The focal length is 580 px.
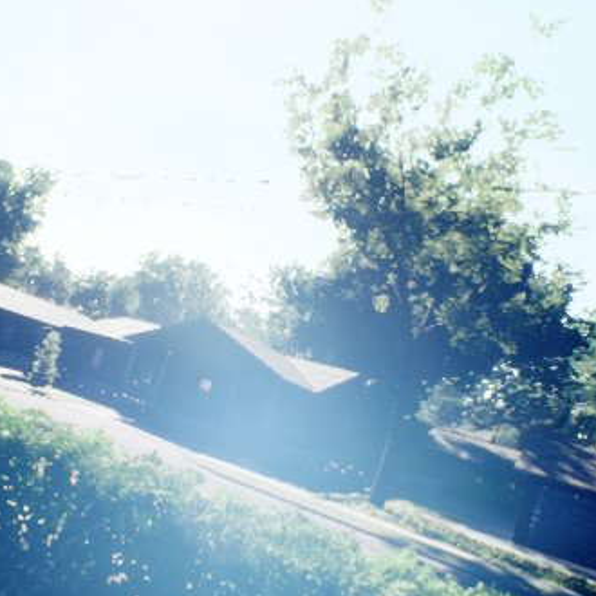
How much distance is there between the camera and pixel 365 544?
16005 millimetres

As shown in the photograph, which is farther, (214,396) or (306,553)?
(214,396)

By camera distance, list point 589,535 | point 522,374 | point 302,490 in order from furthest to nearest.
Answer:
point 522,374 > point 589,535 > point 302,490

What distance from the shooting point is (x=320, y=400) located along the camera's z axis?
35.3 m

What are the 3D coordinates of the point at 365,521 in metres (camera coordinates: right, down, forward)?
(2.25, 7.82, 19.75)

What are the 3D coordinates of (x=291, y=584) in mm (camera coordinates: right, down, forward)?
(-77, 2793, 5369)

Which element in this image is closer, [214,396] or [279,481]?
[279,481]

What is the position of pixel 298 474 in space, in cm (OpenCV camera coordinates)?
(-8, 939, 2975)

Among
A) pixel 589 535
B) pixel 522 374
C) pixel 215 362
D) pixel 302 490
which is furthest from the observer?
pixel 522 374

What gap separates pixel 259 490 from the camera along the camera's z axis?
19.6 metres

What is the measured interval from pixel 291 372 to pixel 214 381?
6.22 m

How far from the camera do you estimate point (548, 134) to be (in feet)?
72.2

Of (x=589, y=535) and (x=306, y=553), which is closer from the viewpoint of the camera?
(x=306, y=553)

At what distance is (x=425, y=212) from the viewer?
1044 inches

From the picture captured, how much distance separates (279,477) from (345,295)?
31.0 meters

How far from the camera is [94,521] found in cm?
641

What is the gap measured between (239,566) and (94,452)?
2.45m

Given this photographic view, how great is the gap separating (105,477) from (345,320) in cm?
4499

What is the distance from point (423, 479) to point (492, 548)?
18713mm

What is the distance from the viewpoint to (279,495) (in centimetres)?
1936

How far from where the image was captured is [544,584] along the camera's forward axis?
1821 cm

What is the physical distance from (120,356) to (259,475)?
21430 millimetres

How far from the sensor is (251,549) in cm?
559
